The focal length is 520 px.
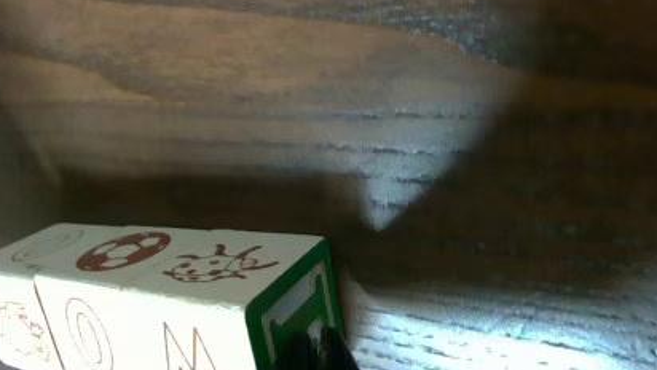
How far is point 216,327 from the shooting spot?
8.9 centimetres

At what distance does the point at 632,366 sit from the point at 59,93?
5.51 inches

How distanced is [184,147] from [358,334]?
5.7 centimetres

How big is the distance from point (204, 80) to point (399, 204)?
0.049 meters

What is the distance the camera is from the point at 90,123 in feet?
0.429

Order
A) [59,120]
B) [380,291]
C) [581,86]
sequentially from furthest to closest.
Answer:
[59,120] > [380,291] > [581,86]

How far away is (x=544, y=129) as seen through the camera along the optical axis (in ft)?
0.266

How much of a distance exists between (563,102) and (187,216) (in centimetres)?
8.5

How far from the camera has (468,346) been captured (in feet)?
0.326

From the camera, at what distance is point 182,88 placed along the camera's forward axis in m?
0.112

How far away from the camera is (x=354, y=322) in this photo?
0.363 ft

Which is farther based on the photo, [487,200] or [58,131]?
[58,131]

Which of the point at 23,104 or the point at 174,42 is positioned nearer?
the point at 174,42

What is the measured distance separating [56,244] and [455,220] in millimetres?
99

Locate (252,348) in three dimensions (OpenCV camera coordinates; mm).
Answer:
(-13, 28, 87)

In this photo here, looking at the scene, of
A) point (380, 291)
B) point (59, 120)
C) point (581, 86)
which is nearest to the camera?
point (581, 86)

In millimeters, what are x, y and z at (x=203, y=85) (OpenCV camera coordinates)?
(-27, -21, 109)

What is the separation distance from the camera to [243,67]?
4.05 inches

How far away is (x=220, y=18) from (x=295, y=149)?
1.18 inches

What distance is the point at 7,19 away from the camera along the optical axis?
0.439 feet

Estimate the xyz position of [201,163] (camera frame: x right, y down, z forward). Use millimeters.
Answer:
(-29, -5, 117)

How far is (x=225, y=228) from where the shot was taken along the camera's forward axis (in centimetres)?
12.0

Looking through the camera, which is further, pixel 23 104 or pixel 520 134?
pixel 23 104
